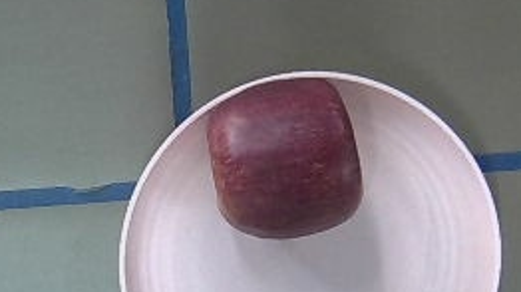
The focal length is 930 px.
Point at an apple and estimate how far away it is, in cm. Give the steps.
Position in the image: (279, 138)
Opposite edges: (270, 81), (298, 236)
Apparent span = √((298 − 270)² + (236 − 81)²) = 158 px
Actual span ≈ 7.2 cm
Depth = focal length × actual span ÷ apparent span = 930 × 7.2 ÷ 158 = 42.4 cm
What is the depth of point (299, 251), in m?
0.497
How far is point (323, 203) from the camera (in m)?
0.419
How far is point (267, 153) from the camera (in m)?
0.413
